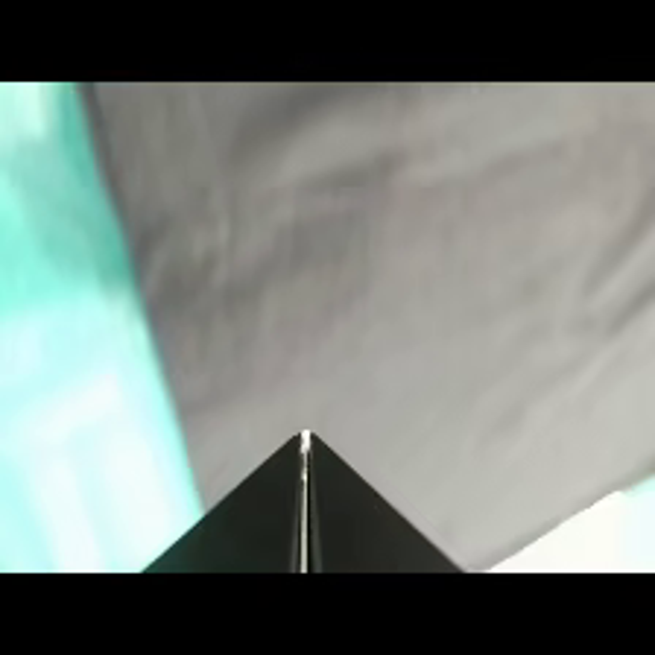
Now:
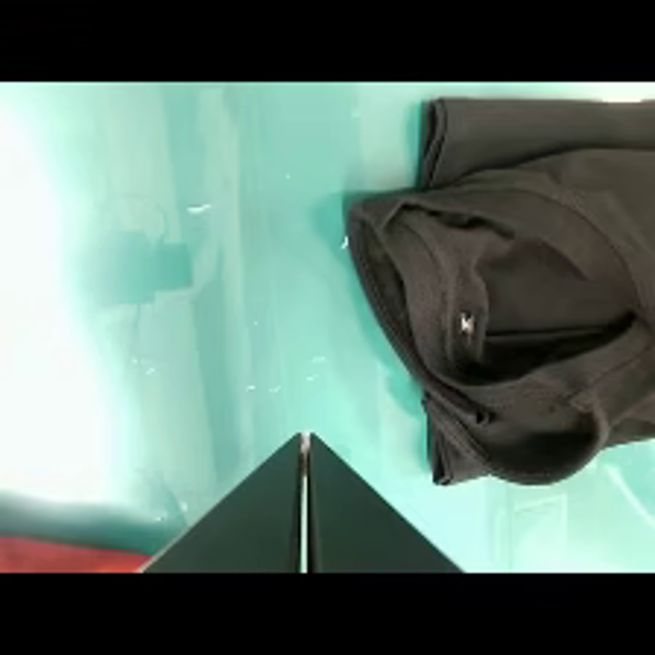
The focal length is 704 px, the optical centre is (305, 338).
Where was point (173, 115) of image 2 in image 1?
out of view
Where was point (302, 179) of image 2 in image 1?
out of view
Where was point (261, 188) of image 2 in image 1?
out of view
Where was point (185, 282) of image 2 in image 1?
out of view
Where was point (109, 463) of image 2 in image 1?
out of view
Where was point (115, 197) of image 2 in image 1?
out of view
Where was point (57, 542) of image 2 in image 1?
out of view
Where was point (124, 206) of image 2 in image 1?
out of view
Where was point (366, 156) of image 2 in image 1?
out of view
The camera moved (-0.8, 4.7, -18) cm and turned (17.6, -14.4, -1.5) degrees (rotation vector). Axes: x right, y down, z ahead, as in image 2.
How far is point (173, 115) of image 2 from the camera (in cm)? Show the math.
Match in image 1: out of view, so can't triangulate
Depth ≈ 32.9 cm
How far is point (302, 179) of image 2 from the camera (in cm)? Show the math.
Match in image 1: out of view, so can't triangulate
Depth ≈ 35.0 cm
